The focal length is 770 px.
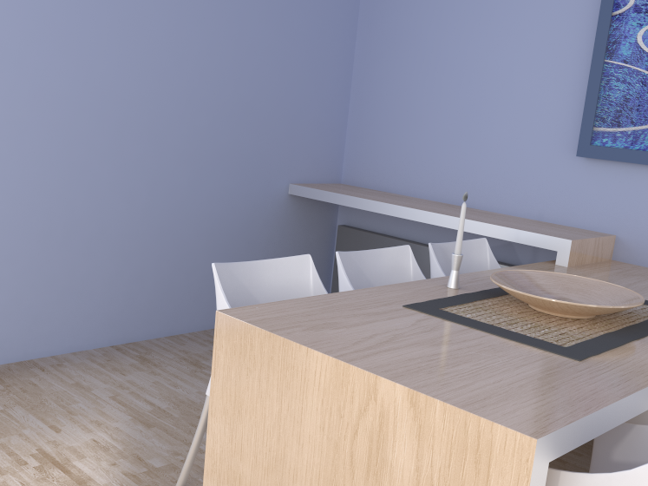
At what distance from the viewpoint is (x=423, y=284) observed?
2778 mm

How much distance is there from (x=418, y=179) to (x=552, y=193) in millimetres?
852

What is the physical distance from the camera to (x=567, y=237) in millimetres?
3492

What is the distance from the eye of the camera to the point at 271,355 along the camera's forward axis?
201cm

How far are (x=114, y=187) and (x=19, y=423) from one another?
1290 mm

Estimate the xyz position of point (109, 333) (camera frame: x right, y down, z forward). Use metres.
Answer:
(-1.10, 0.47, 3.92)

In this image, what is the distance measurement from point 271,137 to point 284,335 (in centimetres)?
262

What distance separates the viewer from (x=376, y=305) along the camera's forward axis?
239 cm

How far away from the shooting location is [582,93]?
150 inches

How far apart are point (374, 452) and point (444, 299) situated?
0.88m

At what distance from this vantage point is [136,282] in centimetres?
398

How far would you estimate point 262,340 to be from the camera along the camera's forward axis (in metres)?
2.03

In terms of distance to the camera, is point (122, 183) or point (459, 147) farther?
point (459, 147)

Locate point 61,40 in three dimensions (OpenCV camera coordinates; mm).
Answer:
(-1179, -908, 3455)

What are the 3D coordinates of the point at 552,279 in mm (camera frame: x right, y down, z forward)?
(821, 130, 2776)

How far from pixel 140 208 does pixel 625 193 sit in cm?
239

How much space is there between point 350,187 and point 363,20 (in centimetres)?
103

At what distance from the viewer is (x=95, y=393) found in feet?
10.9

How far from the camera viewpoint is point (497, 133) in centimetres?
416

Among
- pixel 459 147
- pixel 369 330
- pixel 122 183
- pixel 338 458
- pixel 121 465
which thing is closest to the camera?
pixel 338 458

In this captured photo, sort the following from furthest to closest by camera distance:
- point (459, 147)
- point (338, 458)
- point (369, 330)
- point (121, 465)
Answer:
point (459, 147)
point (121, 465)
point (369, 330)
point (338, 458)
